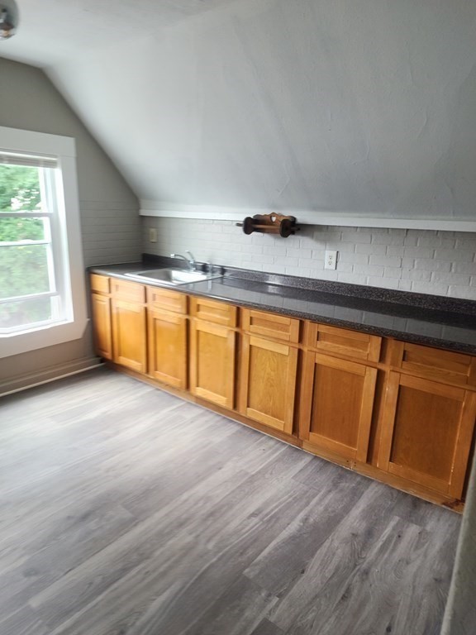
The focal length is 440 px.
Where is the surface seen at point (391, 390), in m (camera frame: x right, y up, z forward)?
(0.76, -0.36, 2.18)

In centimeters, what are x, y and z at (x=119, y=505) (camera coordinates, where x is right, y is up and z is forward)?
(-57, -90, 212)

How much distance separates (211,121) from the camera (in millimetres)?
2688

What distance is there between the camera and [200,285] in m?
3.09

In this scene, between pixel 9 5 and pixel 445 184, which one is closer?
pixel 9 5

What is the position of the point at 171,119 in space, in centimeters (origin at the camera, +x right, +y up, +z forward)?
(-43, 128, 286)

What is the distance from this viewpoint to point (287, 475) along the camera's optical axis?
2.40m

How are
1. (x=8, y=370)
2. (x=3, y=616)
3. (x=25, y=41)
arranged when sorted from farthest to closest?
(x=8, y=370)
(x=25, y=41)
(x=3, y=616)

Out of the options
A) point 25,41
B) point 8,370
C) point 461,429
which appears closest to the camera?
point 461,429

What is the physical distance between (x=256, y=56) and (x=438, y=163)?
3.38ft

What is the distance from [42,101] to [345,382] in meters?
2.87

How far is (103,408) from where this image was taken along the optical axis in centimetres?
308

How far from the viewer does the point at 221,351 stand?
287cm

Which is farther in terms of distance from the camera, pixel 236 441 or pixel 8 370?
pixel 8 370

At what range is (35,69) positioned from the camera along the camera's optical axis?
3.11 m

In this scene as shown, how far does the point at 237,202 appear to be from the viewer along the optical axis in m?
3.25

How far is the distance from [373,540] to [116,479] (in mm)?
1300

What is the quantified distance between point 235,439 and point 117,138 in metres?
2.39

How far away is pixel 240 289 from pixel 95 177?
164 centimetres

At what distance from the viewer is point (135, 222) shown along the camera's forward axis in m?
4.01

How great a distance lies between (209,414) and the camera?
3.05m

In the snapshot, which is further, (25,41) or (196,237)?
(196,237)

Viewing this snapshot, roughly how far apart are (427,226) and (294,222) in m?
0.87
